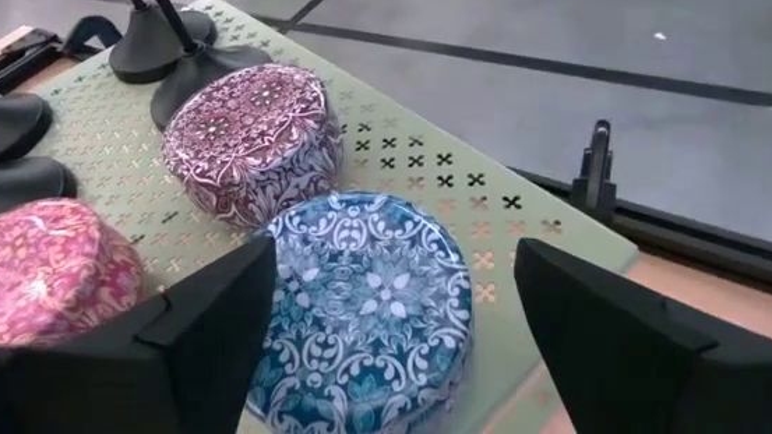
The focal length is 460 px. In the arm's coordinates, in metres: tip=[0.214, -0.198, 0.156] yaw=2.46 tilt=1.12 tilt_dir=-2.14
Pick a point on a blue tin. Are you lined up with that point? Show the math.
Blue tin: at (360, 300)
Going straight down, the gripper lands at: (402, 256)
Gap right in the image ≈ -0.010 m
Gap up in the image ≈ -0.011 m
Image right, in the arm's axes = (cos(yaw), sin(yaw)) = (cos(2.46), sin(2.46)) = (-0.777, 0.630)
Image up, in the arm's axes = (-sin(yaw), cos(yaw)) = (-0.630, -0.777)
Move = gap right * image right + gap up * image up = -0.010 * (-0.777, 0.630) + (-0.011) * (-0.630, -0.777) = (0.015, 0.002) m
Goal = tip + move = (0.214, -0.198) + (0.015, 0.002) = (0.229, -0.196) m
Distance to move = sqrt(0.015^2 + 0.002^2) = 0.015 m
Lined up (within 0.02 m)? 0.015 < 0.02, so yes
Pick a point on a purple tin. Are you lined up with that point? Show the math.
Purple tin: at (250, 141)
Going straight down, the gripper lands at: (402, 256)
Gap right in the image ≈ -0.046 m
Gap up in the image ≈ 0.049 m
Image right, in the arm's axes = (cos(yaw), sin(yaw)) = (cos(2.46), sin(2.46)) = (-0.777, 0.630)
Image up, in the arm's axes = (-sin(yaw), cos(yaw)) = (-0.630, -0.777)
Move = gap right * image right + gap up * image up = -0.046 * (-0.777, 0.630) + 0.049 * (-0.630, -0.777) = (0.005, -0.067) m
Goal = tip + move = (0.214, -0.198) + (0.005, -0.067) = (0.219, -0.265) m
Distance to move = sqrt(0.005^2 + (-0.067)^2) = 0.067 m
Lined up (within 0.02 m)? 0.067 >= 0.02, so no
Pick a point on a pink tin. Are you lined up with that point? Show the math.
Pink tin: at (18, 274)
Going straight down, the gripper lands at: (402, 256)
Gap right in the image ≈ -0.109 m
Gap up in the image ≈ 0.006 m, after correcting for the viewing angle (in raw pixels, the point is below the landing spot)
Image right, in the arm's axes = (cos(yaw), sin(yaw)) = (cos(2.46), sin(2.46)) = (-0.777, 0.630)
Image up, in the arm's axes = (-sin(yaw), cos(yaw)) = (-0.630, -0.777)
Move = gap right * image right + gap up * image up = -0.109 * (-0.777, 0.630) + 0.006 * (-0.630, -0.777) = (0.081, -0.073) m
Goal = tip + move = (0.214, -0.198) + (0.081, -0.073) = (0.295, -0.271) m
Distance to move = sqrt(0.081^2 + (-0.073)^2) = 0.109 m
Lined up (within 0.02 m)? 0.109 >= 0.02, so no
